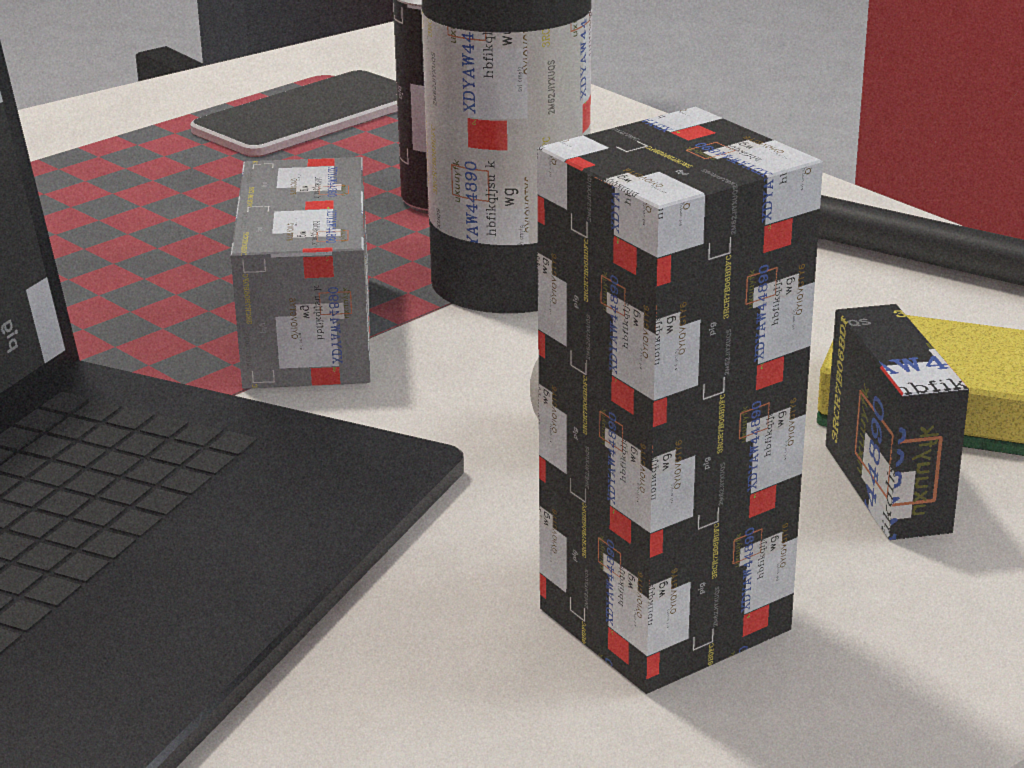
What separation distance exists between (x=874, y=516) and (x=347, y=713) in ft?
0.846

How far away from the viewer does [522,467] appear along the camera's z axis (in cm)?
87.9

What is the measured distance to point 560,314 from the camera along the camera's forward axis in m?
0.702

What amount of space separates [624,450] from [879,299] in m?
0.386

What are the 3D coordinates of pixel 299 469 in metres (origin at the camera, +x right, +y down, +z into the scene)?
(-0.095, 0.038, 0.854)

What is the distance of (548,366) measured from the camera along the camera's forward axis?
71.9 cm

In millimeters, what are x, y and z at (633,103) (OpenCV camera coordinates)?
(84, -194, 1321)

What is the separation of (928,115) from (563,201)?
182.9 centimetres

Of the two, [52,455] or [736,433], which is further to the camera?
[52,455]

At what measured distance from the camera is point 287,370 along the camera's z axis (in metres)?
0.946

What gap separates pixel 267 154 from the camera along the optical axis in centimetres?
123.7

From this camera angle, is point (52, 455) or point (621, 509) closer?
point (621, 509)

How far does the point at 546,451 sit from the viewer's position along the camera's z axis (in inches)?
29.03

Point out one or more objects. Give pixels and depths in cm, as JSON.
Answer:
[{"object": "box", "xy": [896, 421], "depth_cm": 79.6}]

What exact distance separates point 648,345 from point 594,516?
0.090m

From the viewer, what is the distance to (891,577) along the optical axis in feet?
2.609

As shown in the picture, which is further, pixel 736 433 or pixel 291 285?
pixel 291 285

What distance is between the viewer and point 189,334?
3.296ft
